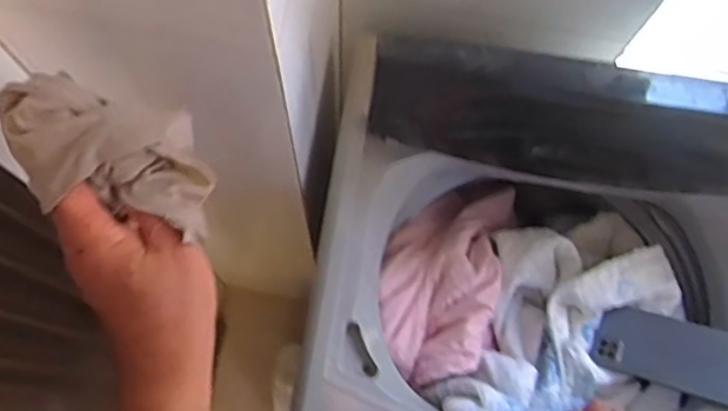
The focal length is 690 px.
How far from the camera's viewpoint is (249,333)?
5.243 ft

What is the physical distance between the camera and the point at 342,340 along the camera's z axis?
2.437 ft

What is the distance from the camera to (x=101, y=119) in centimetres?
37.7

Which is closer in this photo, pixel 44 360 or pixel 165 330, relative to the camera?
pixel 165 330

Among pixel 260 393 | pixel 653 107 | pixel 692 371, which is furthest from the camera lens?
pixel 260 393

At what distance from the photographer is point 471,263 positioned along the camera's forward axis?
827 mm

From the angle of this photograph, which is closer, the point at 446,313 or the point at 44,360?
the point at 44,360

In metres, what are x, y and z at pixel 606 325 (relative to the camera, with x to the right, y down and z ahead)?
(0.286, 0.142, 0.816)

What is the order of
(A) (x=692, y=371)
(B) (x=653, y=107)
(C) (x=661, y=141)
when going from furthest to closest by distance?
(A) (x=692, y=371), (C) (x=661, y=141), (B) (x=653, y=107)

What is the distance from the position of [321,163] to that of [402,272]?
16.5cm

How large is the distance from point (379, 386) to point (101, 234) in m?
0.438

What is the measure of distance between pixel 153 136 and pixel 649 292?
64.0 cm

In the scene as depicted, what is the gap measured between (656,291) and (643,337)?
0.186 feet

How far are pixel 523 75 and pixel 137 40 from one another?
387mm

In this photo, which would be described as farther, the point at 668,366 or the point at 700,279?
the point at 700,279

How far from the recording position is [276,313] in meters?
1.604

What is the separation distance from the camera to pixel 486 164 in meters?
0.799

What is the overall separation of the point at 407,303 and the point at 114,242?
499mm

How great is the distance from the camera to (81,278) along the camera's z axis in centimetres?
37.8

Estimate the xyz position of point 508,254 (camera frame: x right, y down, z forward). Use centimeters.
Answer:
(17.4, 6.0, 83.1)

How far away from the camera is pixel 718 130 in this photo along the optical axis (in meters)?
0.645

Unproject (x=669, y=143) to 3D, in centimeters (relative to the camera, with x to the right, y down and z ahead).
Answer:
(30.4, -6.2, 69.1)

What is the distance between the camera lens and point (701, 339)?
2.571 ft
